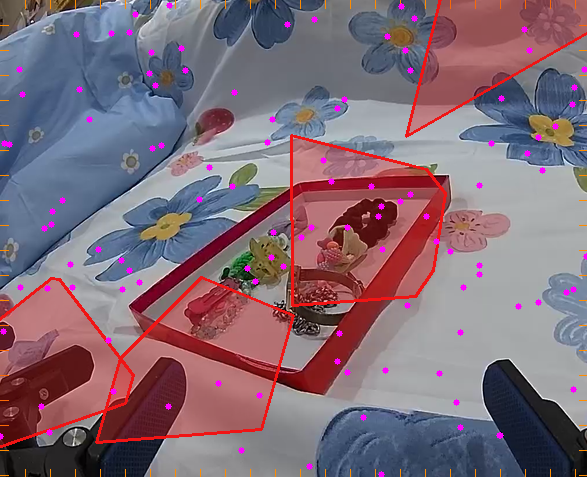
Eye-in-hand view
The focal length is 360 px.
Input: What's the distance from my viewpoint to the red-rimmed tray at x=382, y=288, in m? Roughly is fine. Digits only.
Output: 0.24
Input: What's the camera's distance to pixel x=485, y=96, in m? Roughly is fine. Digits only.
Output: 0.50
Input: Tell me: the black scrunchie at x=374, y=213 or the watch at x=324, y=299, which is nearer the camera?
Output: watch
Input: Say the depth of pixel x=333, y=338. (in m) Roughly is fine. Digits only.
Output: 0.19
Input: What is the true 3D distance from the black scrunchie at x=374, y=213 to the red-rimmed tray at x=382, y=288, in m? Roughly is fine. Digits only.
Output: 0.13
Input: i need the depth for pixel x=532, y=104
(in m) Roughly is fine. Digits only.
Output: 0.46
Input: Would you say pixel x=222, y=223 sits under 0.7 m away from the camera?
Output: Yes.
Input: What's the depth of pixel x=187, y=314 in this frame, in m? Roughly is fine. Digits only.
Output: 0.29
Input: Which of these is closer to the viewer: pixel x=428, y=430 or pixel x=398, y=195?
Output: pixel x=428, y=430
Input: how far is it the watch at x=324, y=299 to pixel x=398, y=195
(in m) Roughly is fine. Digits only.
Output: 0.19
